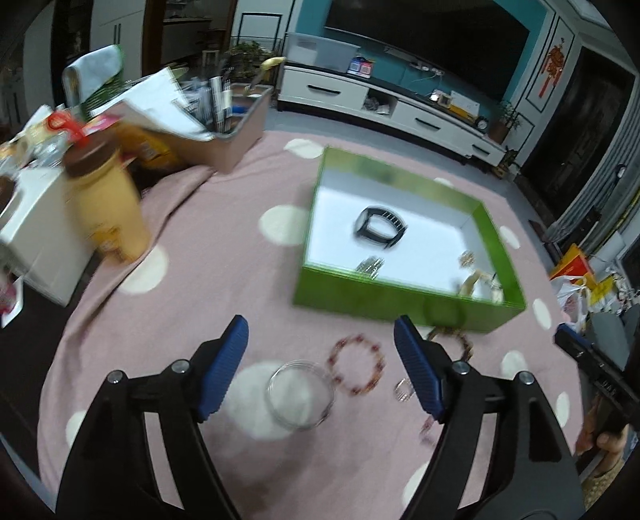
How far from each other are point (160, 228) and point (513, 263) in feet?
1.984

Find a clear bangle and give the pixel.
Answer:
(300,394)

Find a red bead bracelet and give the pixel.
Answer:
(356,364)

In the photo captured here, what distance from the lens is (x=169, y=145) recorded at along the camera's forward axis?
0.270 metres

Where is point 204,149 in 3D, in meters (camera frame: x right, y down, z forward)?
(-0.165, -0.148, 0.300)

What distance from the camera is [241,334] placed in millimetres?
105

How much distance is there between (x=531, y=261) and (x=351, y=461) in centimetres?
56.3

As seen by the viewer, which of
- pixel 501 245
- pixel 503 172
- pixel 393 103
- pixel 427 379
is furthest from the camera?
pixel 503 172

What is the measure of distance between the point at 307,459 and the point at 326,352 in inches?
4.12

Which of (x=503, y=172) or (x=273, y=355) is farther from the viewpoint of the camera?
(x=503, y=172)

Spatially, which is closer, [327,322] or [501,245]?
[327,322]

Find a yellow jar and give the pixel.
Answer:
(108, 212)

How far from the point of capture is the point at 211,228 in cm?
27.5

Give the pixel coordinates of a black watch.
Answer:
(380, 226)

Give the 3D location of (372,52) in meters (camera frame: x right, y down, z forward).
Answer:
(0.413, -1.578, 1.417)

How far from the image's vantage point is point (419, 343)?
0.296 ft

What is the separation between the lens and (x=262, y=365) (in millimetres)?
197

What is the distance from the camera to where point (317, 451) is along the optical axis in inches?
6.22

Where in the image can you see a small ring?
(403, 390)

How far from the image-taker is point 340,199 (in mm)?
358

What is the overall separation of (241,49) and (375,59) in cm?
103.2

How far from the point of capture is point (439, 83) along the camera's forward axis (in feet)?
5.032

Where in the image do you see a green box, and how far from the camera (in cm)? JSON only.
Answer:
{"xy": [400, 296], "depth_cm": 20.6}
